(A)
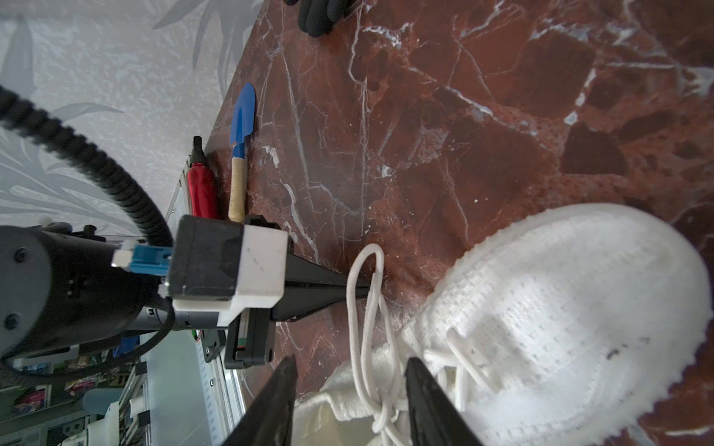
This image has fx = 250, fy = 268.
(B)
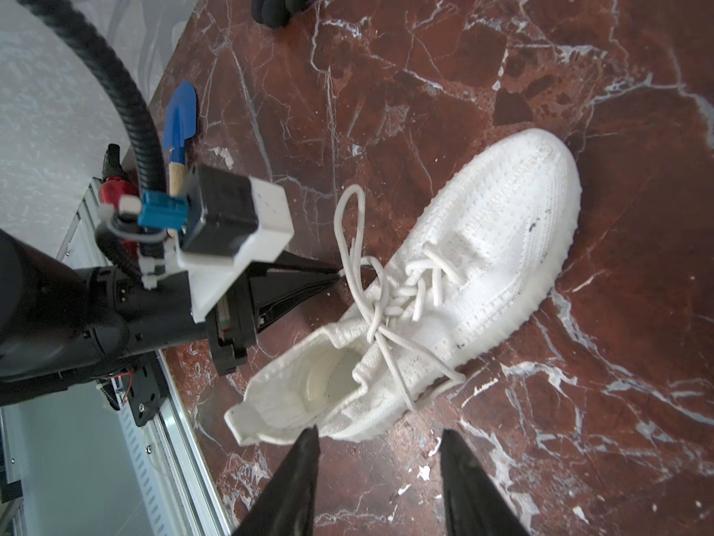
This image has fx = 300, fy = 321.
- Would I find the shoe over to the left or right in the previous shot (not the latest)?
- right
